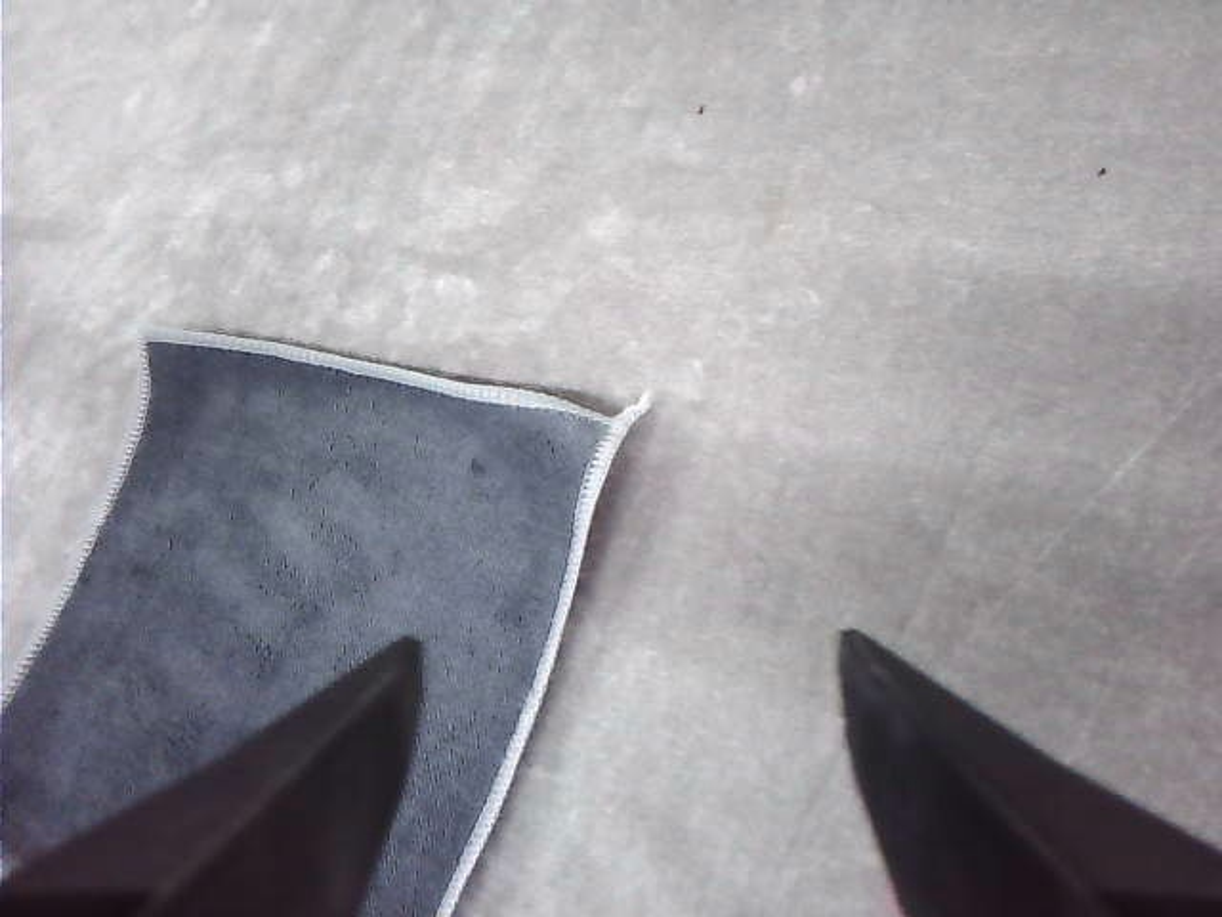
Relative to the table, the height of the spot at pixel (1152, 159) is 0.0 centimeters.
